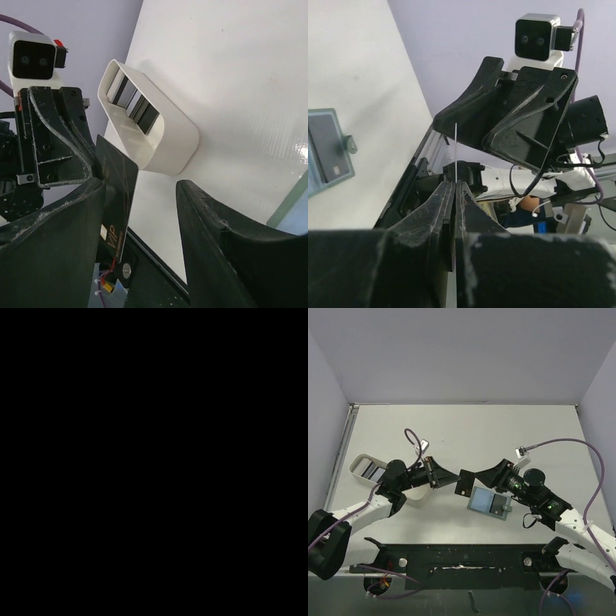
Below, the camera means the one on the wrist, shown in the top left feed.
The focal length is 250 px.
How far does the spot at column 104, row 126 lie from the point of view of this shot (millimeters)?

That's 790 mm.

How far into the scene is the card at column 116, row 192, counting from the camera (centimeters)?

It's about 17.4 cm away.

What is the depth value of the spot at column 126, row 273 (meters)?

Roughly 0.493 m.

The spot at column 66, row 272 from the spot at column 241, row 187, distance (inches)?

roughly 11.6 in

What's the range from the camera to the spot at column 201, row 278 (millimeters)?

The camera is 89 mm from the spot at column 201, row 278.

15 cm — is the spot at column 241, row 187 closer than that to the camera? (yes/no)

no

